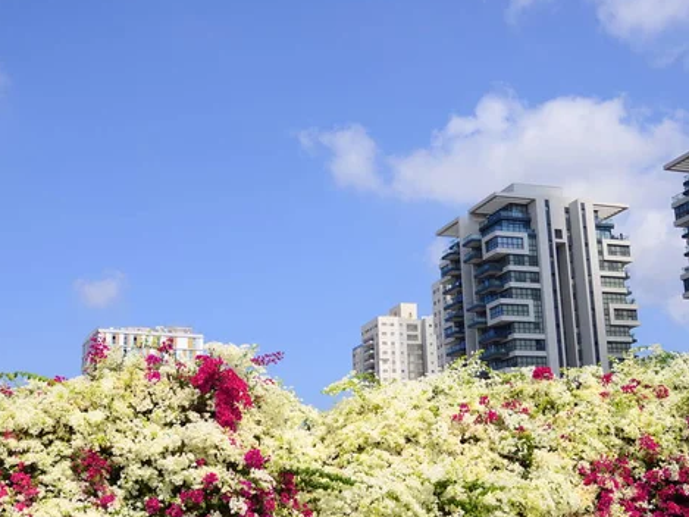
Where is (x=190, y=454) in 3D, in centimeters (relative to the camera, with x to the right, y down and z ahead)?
(-202, 257, 1157)

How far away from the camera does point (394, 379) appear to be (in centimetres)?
1645

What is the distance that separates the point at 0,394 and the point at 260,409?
3805 millimetres

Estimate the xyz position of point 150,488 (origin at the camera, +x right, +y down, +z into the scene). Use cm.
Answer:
(-259, 307, 1181)

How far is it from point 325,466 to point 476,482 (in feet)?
7.51

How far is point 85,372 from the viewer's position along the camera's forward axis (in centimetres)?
1406

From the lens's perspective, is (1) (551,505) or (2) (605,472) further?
(2) (605,472)

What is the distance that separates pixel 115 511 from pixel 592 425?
8.08 m

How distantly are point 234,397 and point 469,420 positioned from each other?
12.9ft

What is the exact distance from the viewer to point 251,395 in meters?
13.4

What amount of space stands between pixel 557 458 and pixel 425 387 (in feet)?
9.49

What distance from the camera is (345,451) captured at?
13.7 m

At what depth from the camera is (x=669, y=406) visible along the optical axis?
52.4ft

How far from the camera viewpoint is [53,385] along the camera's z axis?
13334 millimetres

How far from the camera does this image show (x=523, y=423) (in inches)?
559

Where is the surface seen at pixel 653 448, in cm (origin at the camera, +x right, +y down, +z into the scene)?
(519, 320, 1488)

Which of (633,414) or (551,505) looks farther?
(633,414)

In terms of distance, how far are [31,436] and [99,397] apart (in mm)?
1037

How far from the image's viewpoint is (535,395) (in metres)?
16.2

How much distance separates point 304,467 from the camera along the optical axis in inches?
480

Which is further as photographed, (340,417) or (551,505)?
(340,417)
